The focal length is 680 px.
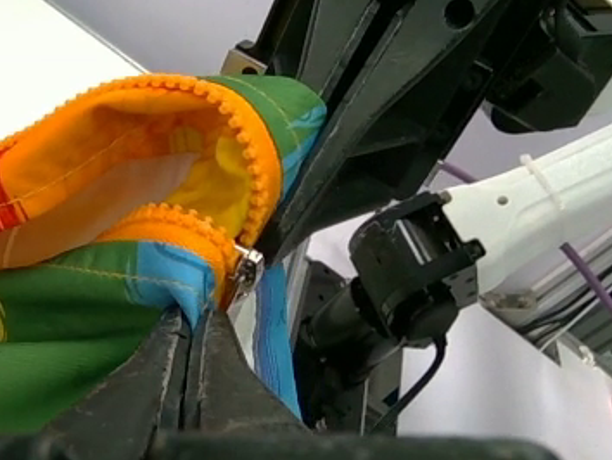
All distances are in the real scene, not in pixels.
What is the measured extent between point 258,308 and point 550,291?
0.698 meters

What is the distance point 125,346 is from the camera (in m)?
0.145

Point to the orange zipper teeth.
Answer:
[246,137]

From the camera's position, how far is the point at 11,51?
0.559 metres

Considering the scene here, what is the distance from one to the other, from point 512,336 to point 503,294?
54 mm

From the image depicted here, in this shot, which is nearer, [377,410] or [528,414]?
[377,410]

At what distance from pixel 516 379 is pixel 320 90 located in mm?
644

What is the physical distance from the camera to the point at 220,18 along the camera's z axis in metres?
0.708

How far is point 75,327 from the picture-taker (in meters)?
0.148

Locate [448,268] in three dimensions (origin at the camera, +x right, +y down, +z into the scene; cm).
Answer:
(9.1, 2.5, 45.2)

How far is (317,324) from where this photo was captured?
1.744 feet

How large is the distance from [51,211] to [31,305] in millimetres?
22

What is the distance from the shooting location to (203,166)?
0.492 feet

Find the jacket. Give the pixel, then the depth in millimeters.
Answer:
[11,338], 155 millimeters

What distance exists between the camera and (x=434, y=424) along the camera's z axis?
60.1cm

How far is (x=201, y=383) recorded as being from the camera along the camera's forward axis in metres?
0.099

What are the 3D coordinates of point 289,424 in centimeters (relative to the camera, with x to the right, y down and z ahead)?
(-0.2, 2.4, 8.4)

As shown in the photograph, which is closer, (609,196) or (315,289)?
(609,196)
